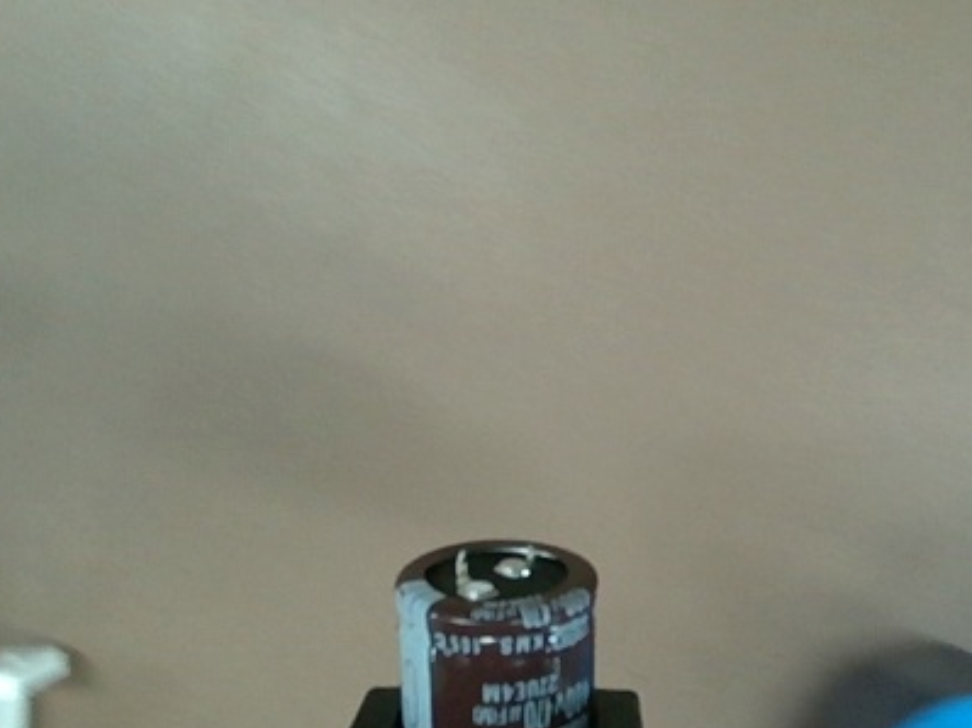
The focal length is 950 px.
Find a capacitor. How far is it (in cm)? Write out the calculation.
Location: (493, 704)
Edge pixels: (403, 719), (590, 719)
Span in the image = 590 − 403 = 187 px
True span ≈ 2.9 cm
Depth = focal length × true span / span in the image = 950 × 2.9 / 187 = 14.7 cm
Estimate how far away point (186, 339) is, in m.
0.300
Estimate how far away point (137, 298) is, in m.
0.300
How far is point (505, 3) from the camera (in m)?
0.276
